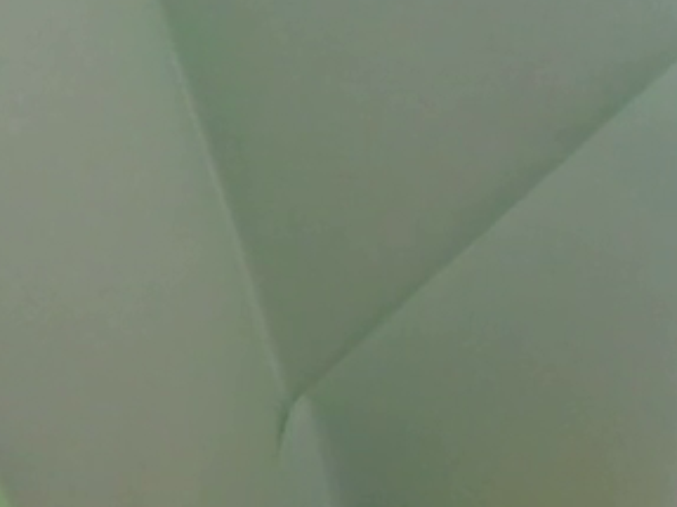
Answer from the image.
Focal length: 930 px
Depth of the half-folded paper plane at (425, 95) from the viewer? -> around 0.084 m
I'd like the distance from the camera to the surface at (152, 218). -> around 0.088 m
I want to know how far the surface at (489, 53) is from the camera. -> around 0.081 m
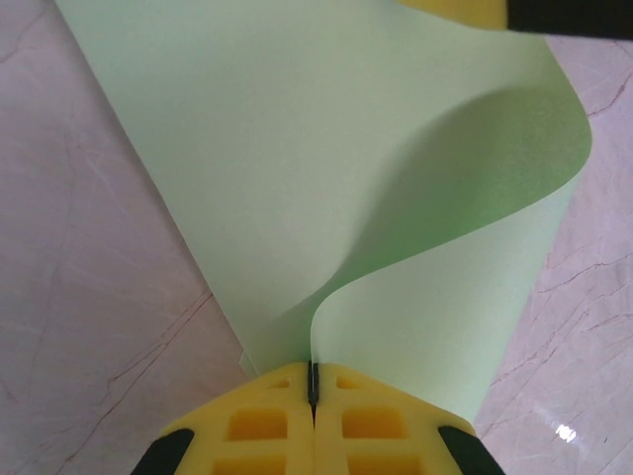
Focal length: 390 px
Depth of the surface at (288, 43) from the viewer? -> around 0.077 m
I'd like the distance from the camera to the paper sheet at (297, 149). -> around 0.082 m
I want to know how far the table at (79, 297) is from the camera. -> around 0.072 m
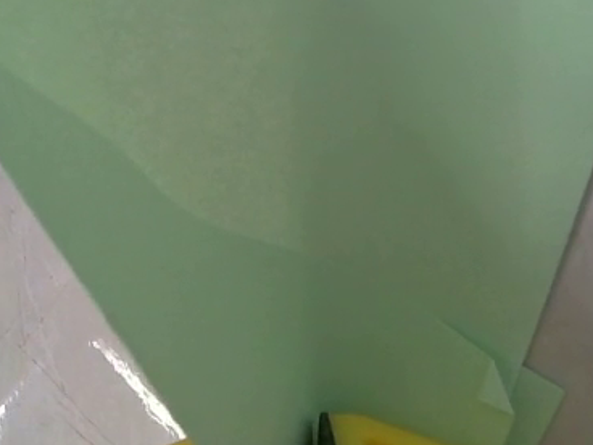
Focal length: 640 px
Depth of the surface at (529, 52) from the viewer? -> around 0.076 m
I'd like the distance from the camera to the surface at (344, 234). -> around 0.089 m
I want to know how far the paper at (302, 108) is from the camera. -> around 0.091 m
